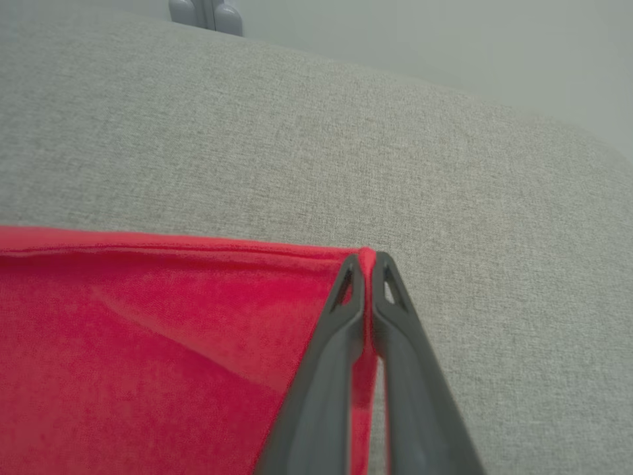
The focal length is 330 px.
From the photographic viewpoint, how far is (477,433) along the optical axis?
13.7 cm

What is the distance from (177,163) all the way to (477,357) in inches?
7.18

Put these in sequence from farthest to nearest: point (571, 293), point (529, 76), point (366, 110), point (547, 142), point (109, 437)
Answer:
1. point (529, 76)
2. point (547, 142)
3. point (366, 110)
4. point (571, 293)
5. point (109, 437)

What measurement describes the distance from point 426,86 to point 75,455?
300 millimetres

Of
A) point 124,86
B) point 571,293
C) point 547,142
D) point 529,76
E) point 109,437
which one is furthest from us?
point 529,76

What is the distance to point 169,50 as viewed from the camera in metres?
0.230

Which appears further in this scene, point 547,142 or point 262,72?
point 547,142

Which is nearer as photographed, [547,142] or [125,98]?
[125,98]

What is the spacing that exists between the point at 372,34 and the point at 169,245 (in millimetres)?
478

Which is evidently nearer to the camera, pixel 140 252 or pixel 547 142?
pixel 140 252

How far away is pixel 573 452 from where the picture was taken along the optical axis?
0.456 ft

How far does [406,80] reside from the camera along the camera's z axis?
0.851ft

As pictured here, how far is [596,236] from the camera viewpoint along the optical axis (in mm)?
207

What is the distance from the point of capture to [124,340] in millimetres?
134

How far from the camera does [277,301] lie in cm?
14.4

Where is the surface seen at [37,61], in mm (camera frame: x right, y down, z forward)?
(-165, -104, 203)

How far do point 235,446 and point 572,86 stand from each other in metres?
0.662

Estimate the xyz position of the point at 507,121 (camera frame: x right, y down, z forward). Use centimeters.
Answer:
(16.0, -9.8, 25.6)

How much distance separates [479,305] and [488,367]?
0.031 metres

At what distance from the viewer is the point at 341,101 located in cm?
22.9

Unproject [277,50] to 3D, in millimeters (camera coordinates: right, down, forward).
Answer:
(-29, -142, 249)

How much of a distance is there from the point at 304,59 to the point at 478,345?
23.1 centimetres

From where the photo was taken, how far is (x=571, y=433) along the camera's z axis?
0.469 ft
